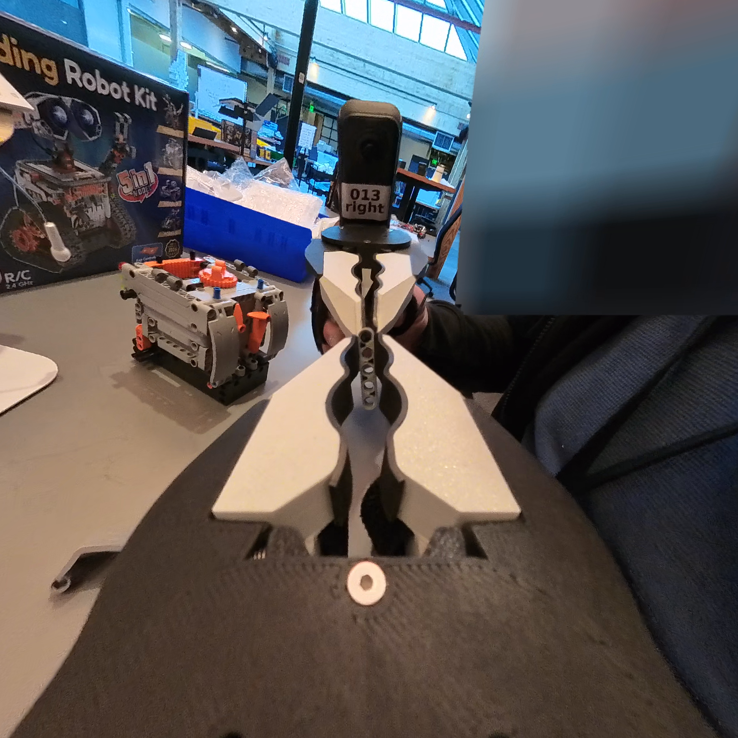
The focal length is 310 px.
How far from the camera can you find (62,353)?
0.896 ft

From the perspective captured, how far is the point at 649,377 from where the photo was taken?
192mm

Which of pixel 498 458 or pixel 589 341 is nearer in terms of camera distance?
pixel 498 458

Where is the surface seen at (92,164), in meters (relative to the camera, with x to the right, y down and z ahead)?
(-0.301, -0.223, 0.337)

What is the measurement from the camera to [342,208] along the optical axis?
0.262 metres

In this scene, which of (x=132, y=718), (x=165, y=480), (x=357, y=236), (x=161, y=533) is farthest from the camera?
(x=357, y=236)

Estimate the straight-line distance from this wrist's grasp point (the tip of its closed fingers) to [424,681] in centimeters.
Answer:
12.5

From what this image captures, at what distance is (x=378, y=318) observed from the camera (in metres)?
0.162

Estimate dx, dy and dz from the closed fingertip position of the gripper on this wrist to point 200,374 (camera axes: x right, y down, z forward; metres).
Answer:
(-0.151, 0.020, 0.125)

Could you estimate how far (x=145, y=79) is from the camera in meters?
0.352

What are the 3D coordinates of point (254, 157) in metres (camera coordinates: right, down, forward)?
(-1.089, -2.012, 2.949)

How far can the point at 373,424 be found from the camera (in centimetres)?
32.4

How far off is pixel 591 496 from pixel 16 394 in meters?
0.403

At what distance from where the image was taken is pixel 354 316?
165 mm

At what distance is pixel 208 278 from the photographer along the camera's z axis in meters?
0.251

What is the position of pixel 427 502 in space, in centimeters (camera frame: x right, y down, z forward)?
(1.2, 2.8, 6.6)

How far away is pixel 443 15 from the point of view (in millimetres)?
4368

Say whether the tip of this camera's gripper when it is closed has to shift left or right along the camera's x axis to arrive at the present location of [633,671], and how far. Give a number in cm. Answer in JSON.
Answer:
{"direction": "right", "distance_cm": 3.7}

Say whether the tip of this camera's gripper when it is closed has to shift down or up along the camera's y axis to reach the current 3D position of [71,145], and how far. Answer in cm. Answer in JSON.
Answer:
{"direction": "up", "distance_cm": 21.0}

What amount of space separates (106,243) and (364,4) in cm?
716.2

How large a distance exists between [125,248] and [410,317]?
41.7 centimetres

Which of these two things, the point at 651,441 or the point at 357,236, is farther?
the point at 357,236

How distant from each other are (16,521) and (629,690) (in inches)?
10.31

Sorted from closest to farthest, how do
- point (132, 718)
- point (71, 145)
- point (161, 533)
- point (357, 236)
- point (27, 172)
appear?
1. point (132, 718)
2. point (161, 533)
3. point (357, 236)
4. point (27, 172)
5. point (71, 145)

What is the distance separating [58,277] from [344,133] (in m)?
0.372

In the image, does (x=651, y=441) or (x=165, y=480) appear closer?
(x=651, y=441)

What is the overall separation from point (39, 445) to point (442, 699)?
11.05 inches
